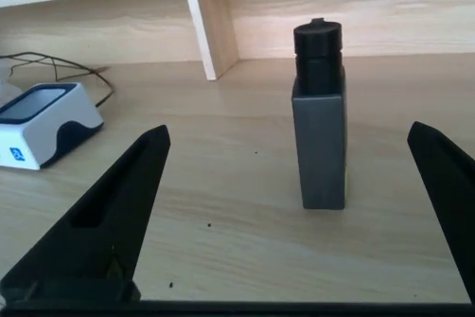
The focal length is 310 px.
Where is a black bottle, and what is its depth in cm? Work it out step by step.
Location: (319, 88)
Endpoints: (293, 114), (346, 113)
Size in the image = √((346 − 293)² + (114 − 113)²) = 53 px
Real size ≈ 3.3 cm
Depth = focal length × real size / size in the image = 310 × 3.3 / 53 = 19.3 cm
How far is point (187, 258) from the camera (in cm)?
23.1
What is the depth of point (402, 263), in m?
0.202
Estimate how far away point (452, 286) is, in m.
0.185
